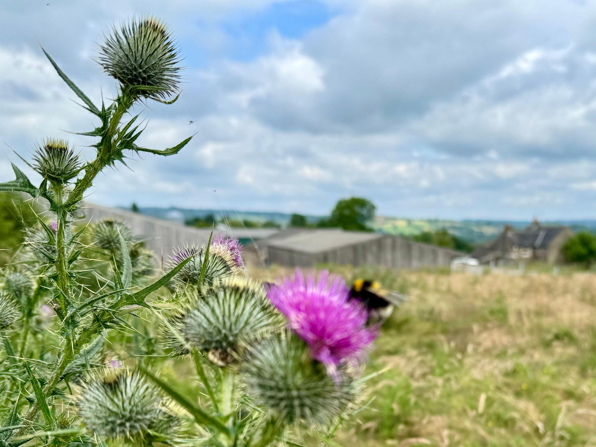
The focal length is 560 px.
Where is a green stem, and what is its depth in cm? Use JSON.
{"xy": [59, 244], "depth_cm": 20.5}
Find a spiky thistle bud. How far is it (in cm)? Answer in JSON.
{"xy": [293, 381], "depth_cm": 19.5}
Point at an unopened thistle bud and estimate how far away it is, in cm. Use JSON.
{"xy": [227, 319], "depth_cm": 19.9}
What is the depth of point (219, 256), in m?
0.209
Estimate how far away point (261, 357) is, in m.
0.195
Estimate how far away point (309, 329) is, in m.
0.195
